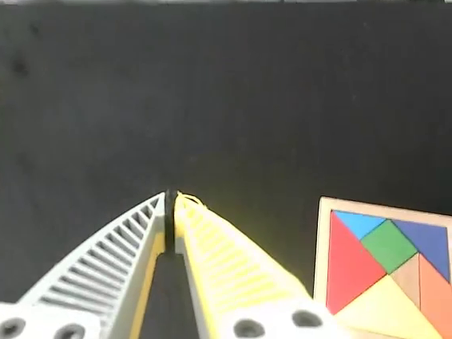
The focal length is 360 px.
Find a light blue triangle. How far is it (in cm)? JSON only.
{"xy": [360, 223], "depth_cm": 34.7}
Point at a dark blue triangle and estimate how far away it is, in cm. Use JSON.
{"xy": [430, 239], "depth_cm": 33.3}
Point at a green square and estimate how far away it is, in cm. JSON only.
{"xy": [385, 242], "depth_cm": 33.8}
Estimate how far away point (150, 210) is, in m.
0.12
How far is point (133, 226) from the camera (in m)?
0.11
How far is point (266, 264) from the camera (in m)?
0.09
